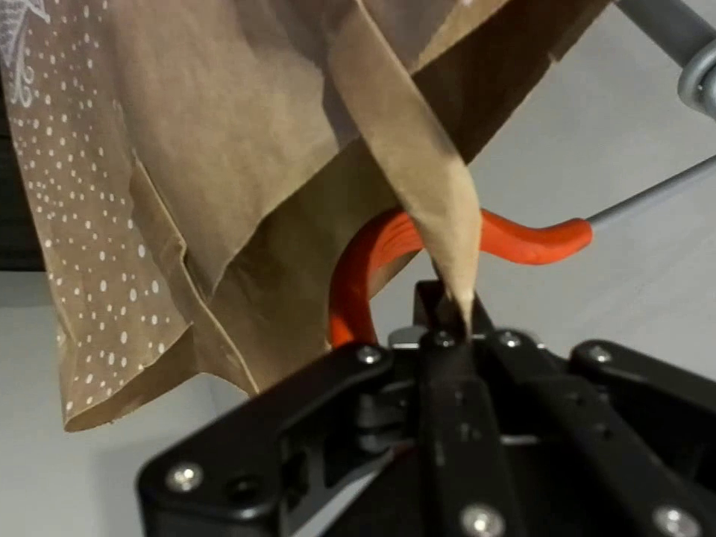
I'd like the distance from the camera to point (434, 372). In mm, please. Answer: 111 millimetres
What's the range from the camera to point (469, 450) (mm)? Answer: 84 millimetres
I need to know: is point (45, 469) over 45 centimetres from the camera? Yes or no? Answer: Yes
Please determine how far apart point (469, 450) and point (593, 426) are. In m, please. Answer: 0.023 metres
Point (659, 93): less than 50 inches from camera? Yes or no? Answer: Yes
